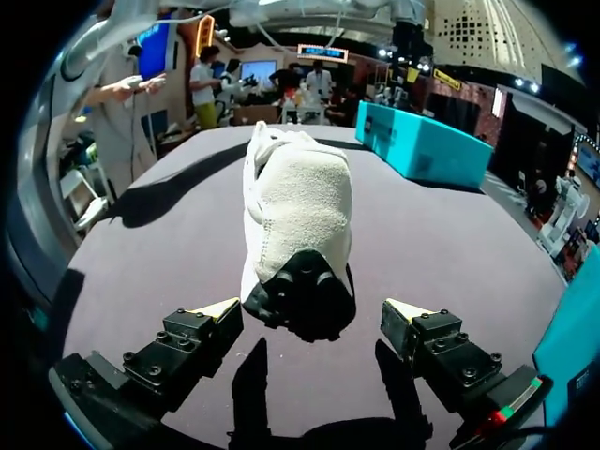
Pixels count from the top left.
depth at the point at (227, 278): 0.168m.
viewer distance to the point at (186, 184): 0.311m.
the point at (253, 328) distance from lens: 0.135m.
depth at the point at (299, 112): 2.260m.
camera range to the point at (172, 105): 2.497m.
